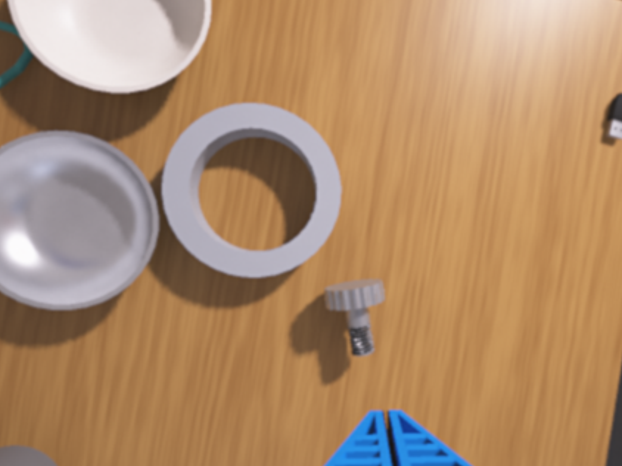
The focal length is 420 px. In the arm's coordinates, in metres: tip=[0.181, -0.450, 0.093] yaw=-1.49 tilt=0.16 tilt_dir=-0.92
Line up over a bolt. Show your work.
Bolt: pixel (357, 310)
Where the gripper would land: (337, 322)
Offset right in the image ≈ 0.009 m
Offset up in the image ≈ 0.013 m
Image right, in the arm's axes = (cos(yaw), sin(yaw)) = (cos(-1.49), sin(-1.49)) = (0.081, -0.997)
Image up, in the arm's axes = (-sin(yaw), cos(yaw)) = (0.997, 0.081)
Move = offset right × image right + offset up × image up = 0.009 × (0.081, -0.997) + 0.013 × (0.997, 0.081) = (0.014, -0.008) m
New position = tip + move = (0.181, -0.450) + (0.014, -0.008) = (0.195, -0.458) m
Distance to move = √(0.014² + (-0.008)²) = 0.016 m
Lined up to begin with (within 0.02 m)? 0.016 < 0.02, so yes
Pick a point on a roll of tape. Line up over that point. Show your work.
Roll of tape: pixel (198, 157)
Where the gripper would land: (337, 322)
Offset right in the image ≈ -0.085 m
Offset up in the image ≈ 0.108 m
Image right, in the arm's axes = (cos(yaw), sin(yaw)) = (cos(-1.49), sin(-1.49)) = (0.081, -0.997)
Image up, in the arm's axes = (-sin(yaw), cos(yaw)) = (0.997, 0.081)
Move = offset right × image right + offset up × image up = -0.085 × (0.081, -0.997) + 0.108 × (0.997, 0.081) = (0.101, 0.093) m
New position = tip + move = (0.181, -0.450) + (0.101, 0.093) = (0.282, -0.357) m
Distance to move = √(0.101² + 0.093²) = 0.137 m
Lined up to begin with (within 0.02 m)? 0.137 ≥ 0.02, so no
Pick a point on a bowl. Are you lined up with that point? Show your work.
Bowl: pixel (67, 220)
Where the gripper would land: (337, 322)
Offset right in the image ≈ -0.166 m
Offset up in the image ≈ 0.073 m
Image right, in the arm's axes = (cos(yaw), sin(yaw)) = (cos(-1.49), sin(-1.49)) = (0.081, -0.997)
Image up, in the arm's axes = (-sin(yaw), cos(yaw)) = (0.997, 0.081)
Move = offset right × image right + offset up × image up = -0.166 × (0.081, -0.997) + 0.073 × (0.997, 0.081) = (0.059, 0.171) m
New position = tip + move = (0.181, -0.450) + (0.059, 0.171) = (0.240, -0.279) m
Distance to move = √(0.059² + 0.171²) = 0.181 m
Lined up (within 0.02 m)? 0.181 ≥ 0.02, so no
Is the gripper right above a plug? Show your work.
Plug: pixel (619, 115)
Where the gripper would land: (337, 322)
Offset right in the image ≈ 0.214 m
Offset up in the image ≈ 0.147 m
Image right, in the arm's axes = (cos(yaw), sin(yaw)) = (cos(-1.49), sin(-1.49)) = (0.081, -0.997)
Image up, in the arm's axes = (-sin(yaw), cos(yaw)) = (0.997, 0.081)
Move = offset right × image right + offset up × image up = 0.214 × (0.081, -0.997) + 0.147 × (0.997, 0.081) = (0.164, -0.201) m
New position = tip + move = (0.181, -0.450) + (0.164, -0.201) = (0.345, -0.651) m
Distance to move = √(0.164² + (-0.201)²) = 0.259 m
Lined up (within 0.02 m)? 0.259 ≥ 0.02, so no
